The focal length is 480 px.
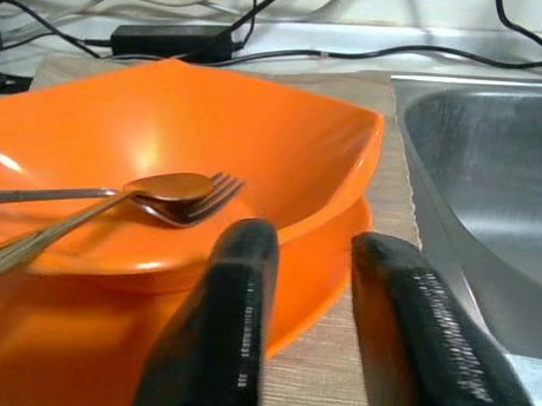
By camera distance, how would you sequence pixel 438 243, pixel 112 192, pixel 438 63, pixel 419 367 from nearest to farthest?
pixel 419 367, pixel 112 192, pixel 438 243, pixel 438 63

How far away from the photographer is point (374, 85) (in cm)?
45.6

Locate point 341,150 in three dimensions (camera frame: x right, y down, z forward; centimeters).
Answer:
(3.3, -2.5, 22.5)

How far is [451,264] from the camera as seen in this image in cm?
23.9

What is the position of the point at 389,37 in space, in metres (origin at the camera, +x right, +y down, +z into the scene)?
(0.142, -0.199, 0.572)

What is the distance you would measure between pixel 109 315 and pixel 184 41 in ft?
1.324

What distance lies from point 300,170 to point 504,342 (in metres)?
0.119

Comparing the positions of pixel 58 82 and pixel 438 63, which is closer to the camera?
pixel 58 82

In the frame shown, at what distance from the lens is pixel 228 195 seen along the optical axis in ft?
0.857

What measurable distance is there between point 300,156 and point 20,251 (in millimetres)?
147

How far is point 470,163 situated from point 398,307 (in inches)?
20.13

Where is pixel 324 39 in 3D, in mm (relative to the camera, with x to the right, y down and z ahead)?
(64, -195, 571)

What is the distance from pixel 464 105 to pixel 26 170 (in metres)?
0.426

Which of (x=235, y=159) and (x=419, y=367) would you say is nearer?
(x=419, y=367)

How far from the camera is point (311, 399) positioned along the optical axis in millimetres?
165

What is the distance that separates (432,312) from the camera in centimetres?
6.7

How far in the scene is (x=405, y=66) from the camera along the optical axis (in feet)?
1.813

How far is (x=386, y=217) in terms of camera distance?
10.61 inches

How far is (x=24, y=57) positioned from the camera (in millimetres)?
534

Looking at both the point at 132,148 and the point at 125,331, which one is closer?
the point at 125,331

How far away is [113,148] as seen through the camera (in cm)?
27.4

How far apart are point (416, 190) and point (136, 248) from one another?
180 millimetres

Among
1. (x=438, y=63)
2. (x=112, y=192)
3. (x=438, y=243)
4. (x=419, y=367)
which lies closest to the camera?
(x=419, y=367)
